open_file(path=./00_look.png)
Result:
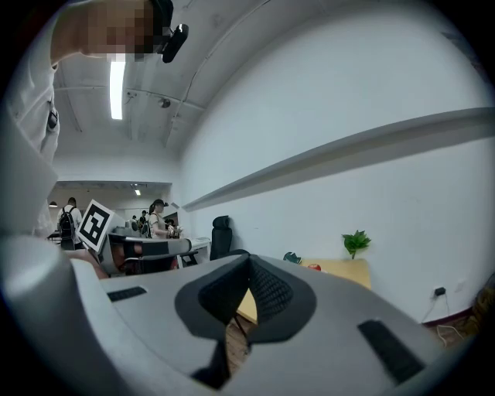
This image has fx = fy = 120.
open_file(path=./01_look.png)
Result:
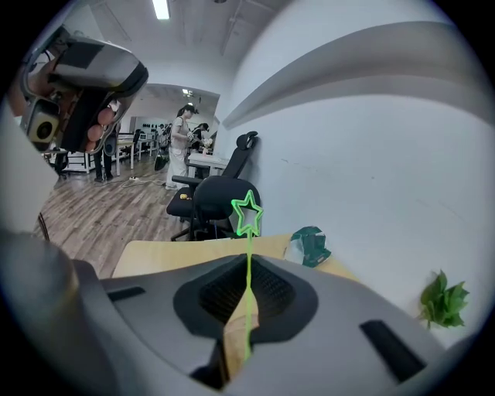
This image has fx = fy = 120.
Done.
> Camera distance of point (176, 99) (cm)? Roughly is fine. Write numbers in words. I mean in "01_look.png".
three hundred fifty-seven centimetres
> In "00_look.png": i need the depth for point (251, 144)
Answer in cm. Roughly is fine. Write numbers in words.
one hundred three centimetres
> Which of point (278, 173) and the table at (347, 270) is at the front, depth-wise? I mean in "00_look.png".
the table at (347, 270)
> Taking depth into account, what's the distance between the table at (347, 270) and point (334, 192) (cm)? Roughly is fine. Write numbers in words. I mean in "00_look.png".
fifty centimetres
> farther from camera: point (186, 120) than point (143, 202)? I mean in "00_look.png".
no
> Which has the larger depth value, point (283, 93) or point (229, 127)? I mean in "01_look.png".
point (229, 127)
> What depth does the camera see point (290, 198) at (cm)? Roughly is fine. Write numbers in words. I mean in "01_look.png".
sixty centimetres
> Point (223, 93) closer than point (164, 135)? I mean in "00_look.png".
yes
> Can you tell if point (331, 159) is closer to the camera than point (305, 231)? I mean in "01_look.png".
no
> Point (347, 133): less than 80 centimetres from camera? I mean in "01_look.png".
yes
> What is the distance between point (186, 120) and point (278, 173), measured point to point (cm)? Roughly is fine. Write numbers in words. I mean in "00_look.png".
two hundred forty-two centimetres
